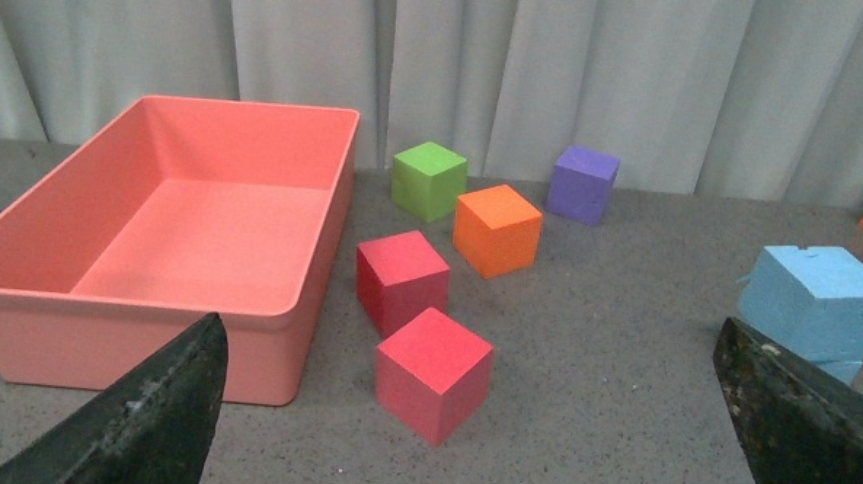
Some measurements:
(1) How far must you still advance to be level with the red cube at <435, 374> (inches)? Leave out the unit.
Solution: 8.1
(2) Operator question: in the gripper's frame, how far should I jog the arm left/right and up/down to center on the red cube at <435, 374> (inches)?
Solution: right: 0.2, down: 8.2
